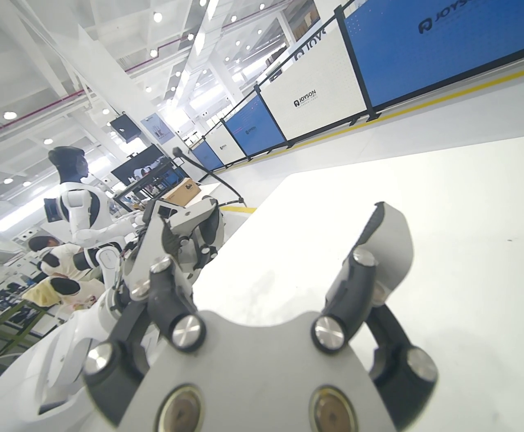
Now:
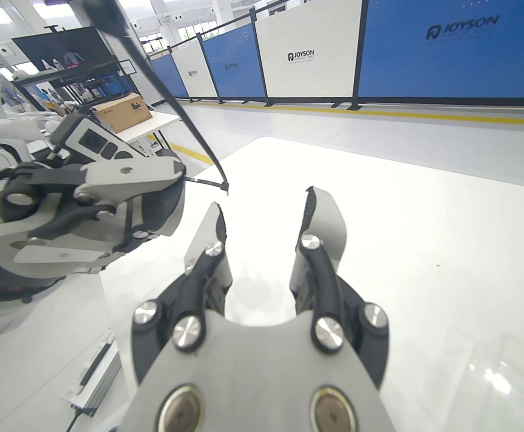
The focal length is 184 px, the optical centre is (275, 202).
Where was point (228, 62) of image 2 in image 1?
[247, 128]
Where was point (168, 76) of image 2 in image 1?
[207, 156]
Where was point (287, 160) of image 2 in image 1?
[316, 186]
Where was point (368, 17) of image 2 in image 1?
[353, 45]
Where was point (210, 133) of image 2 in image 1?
[247, 187]
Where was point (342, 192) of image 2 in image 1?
[376, 197]
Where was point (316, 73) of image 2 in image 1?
[323, 105]
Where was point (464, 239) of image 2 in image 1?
out of view
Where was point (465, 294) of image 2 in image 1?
out of view
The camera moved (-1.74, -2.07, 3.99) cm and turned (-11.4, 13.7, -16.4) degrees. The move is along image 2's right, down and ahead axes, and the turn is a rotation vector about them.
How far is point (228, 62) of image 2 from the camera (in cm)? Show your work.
Same point in image 1: (247, 128)
Lens distortion: small
Corrected for the turn = (247, 128) rotated by (11.4, -13.7, 16.4) degrees = (226, 62)
Parallax in x = 226 - 228 = -2 px, too small to triangulate
Depth: about 296.4 cm
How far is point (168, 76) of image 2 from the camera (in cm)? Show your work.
Same point in image 1: (207, 156)
Lens distortion: small
Corrected for the turn = (207, 156) rotated by (11.4, -13.7, 16.4) degrees = (168, 77)
Parallax in y = 77 - 76 = 1 px, too small to triangulate
Depth: about 405.3 cm
